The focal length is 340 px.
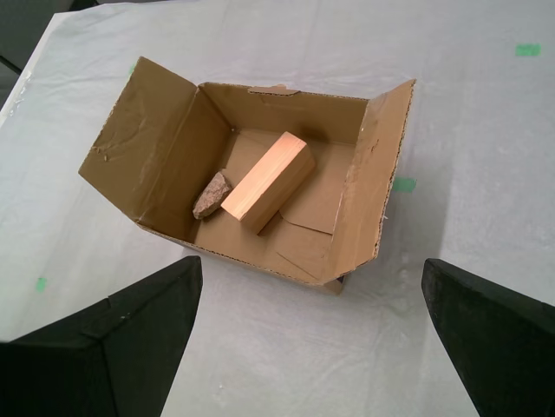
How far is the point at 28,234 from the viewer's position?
21.83 inches

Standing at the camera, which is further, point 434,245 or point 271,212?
point 271,212

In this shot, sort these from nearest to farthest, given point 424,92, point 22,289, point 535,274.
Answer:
point 535,274 → point 424,92 → point 22,289

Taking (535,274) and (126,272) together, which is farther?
(126,272)

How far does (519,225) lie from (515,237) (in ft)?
0.05

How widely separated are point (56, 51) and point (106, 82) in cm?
18.4

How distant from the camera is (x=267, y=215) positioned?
1.384ft

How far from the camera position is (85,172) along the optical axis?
34.0 centimetres

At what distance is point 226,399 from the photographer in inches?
15.14

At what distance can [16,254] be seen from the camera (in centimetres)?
54.6

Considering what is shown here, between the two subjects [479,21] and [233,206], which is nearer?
[233,206]

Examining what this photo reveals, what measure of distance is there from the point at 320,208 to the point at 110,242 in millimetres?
315

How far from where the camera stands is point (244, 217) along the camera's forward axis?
1.277 feet

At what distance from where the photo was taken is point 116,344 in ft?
0.20

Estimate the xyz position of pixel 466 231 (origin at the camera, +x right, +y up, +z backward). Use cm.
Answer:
(20.1, -2.2, -37.5)

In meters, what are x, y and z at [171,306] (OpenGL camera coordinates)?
(-0.028, -0.023, -0.084)

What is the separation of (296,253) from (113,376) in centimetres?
35.7

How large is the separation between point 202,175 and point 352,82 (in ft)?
0.81

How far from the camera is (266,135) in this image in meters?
0.48

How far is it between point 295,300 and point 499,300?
33.5 cm

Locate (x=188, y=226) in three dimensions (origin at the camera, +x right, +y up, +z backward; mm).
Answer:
(-128, -20, -457)

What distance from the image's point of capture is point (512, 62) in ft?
1.39

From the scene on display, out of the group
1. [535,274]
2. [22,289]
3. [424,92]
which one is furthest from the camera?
[22,289]
